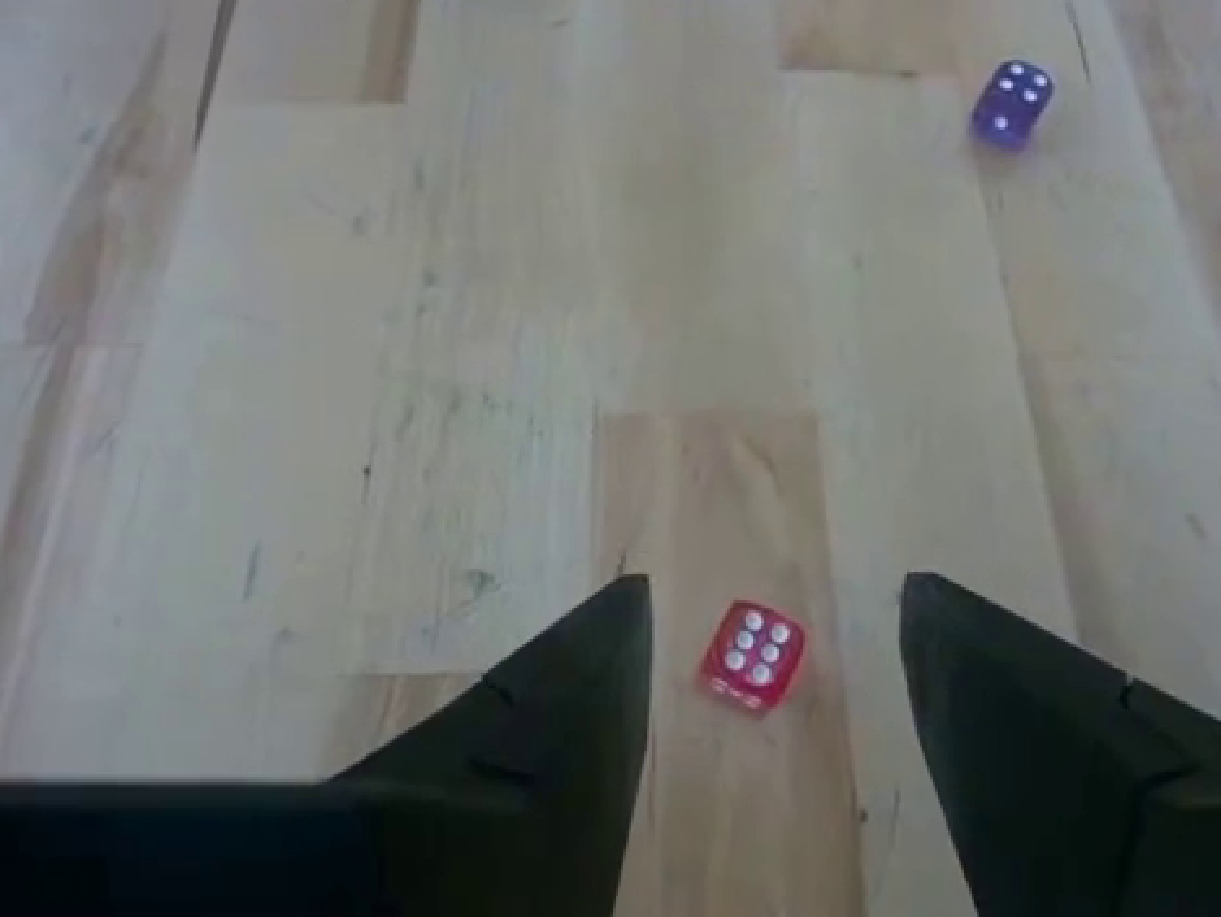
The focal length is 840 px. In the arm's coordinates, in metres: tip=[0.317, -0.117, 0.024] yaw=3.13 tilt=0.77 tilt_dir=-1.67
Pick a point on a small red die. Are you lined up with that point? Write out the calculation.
Small red die: at (754, 655)
Where the gripper would land, going straight down: (756, 645)
Error right in the picture ≈ 0.000 m
Error up in the picture ≈ -0.002 m
Picture right, in the arm's axes = (cos(yaw), sin(yaw)) = (cos(3.13), sin(3.13)) = (-1.000, 0.012)
Picture up, in the arm's axes = (-sin(yaw), cos(yaw)) = (-0.012, -1.000)
Move = error right * picture right + error up * picture up = 0.000 * (-1.000, 0.012) + (-0.002) * (-0.012, -1.000) = (0.000, 0.002) m
Goal = tip + move = (0.317, -0.117) + (0.000, 0.002) = (0.317, -0.115) m
Length of the move = sqrt(0.000^2 + 0.002^2) = 0.002 m
Lined up (within 0.02 m)? 0.002 < 0.02, so yes
